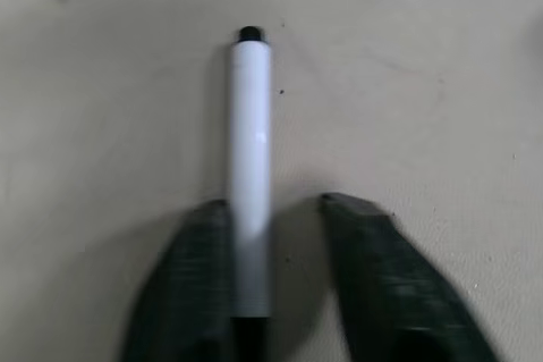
[request] Tell me the actual length of the white marker at (248, 183). (in cm) No need to be exact.
[reply] 7
[request] How far away from the viewer does the white marker at (248, 183) sit in cm? No need to be exact.
[reply] 10
